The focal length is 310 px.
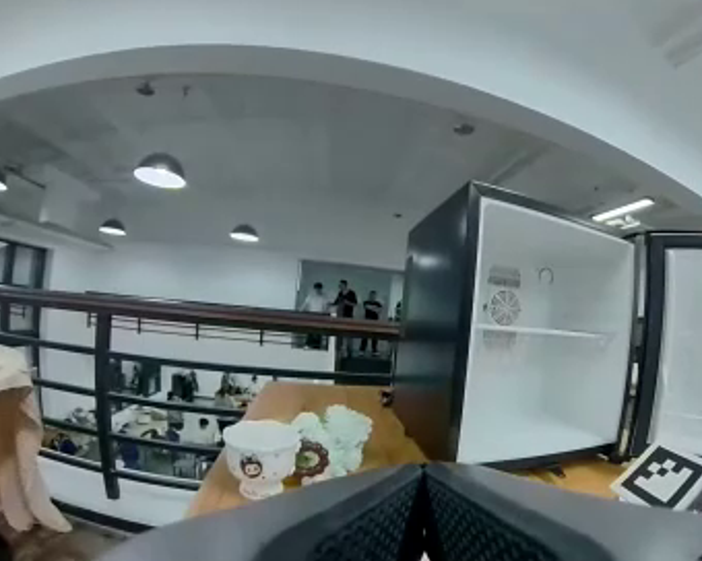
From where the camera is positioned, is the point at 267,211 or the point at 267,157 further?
the point at 267,211

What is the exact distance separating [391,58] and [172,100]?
2.80 metres

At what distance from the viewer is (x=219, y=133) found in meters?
3.58

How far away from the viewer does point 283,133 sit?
3501mm

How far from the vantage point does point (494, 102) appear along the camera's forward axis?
4.628ft

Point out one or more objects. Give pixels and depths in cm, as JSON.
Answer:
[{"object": "black fridge", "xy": [533, 331], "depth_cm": 47.6}]

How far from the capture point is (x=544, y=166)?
3.24m

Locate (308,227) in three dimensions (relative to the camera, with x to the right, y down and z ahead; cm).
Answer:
(-76.8, -94.5, 571.2)

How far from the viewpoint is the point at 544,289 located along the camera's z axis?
661 millimetres

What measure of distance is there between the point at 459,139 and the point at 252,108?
2.20 metres

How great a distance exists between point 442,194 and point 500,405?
167.64 inches

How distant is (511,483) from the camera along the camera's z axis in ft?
0.25

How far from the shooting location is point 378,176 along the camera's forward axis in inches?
165.52

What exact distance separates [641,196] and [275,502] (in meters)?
5.20

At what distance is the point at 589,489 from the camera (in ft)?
1.15

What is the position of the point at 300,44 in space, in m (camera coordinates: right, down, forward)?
(-0.276, -1.102, 1.320)

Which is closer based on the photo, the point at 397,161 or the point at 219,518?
the point at 219,518
